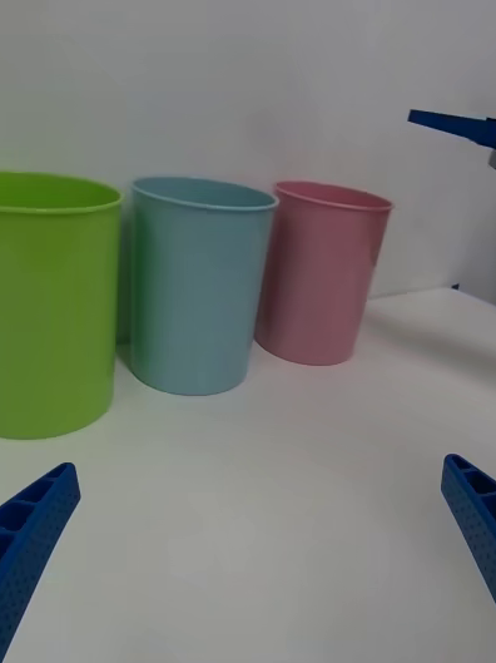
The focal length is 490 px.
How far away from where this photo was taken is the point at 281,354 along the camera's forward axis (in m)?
0.653

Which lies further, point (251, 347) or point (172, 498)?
point (251, 347)

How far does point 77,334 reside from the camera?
0.425m

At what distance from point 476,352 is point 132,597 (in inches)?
24.62

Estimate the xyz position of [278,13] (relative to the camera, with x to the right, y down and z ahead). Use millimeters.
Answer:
(35, -366, 563)

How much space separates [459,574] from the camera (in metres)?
0.375

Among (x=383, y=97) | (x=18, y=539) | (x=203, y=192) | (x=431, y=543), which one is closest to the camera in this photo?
(x=18, y=539)

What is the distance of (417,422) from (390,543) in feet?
0.631

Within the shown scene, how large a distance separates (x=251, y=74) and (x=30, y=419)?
451mm

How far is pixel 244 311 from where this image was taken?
1.712 ft

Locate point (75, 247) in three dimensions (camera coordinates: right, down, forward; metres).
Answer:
(-0.135, -0.066, 0.391)

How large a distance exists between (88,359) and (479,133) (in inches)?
17.73

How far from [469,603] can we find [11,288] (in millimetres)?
420

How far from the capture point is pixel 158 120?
543 millimetres

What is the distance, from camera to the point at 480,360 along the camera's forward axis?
28.76 inches

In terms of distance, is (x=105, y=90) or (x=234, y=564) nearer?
(x=234, y=564)

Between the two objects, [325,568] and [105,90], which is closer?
[325,568]

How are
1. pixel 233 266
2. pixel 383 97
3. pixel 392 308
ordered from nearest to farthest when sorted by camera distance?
pixel 233 266
pixel 383 97
pixel 392 308

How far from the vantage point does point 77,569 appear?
338mm

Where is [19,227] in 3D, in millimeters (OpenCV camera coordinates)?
(-167, -76, 365)

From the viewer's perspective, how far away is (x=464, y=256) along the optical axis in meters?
1.026

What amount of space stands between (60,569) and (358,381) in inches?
16.02

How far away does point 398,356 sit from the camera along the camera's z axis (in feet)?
2.335
